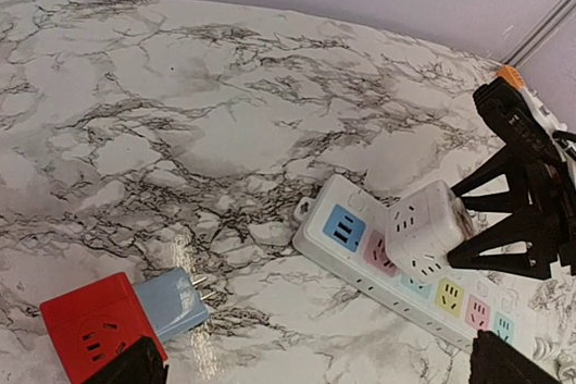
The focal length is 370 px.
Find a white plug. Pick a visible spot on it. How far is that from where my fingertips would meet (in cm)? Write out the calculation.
Where the fingertips would meet: pixel (316, 360), depth ~ 9.3 cm
White plug: pixel (428, 222), depth ~ 25.3 cm
Ahead = object depth - fingertip depth = 25.3 - 9.3 = 16.0 cm
Right of the fingertips ~ 8.2 cm
Down from the fingertips ~ -1.5 cm
Straight-line distance = sqrt(ahead**2 + right**2 + down**2) = sqrt(16.0**2 + 8.2**2 + (-1.5)**2) = 18.0 cm
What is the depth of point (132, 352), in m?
0.08
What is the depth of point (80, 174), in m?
0.26
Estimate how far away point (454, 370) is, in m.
0.31
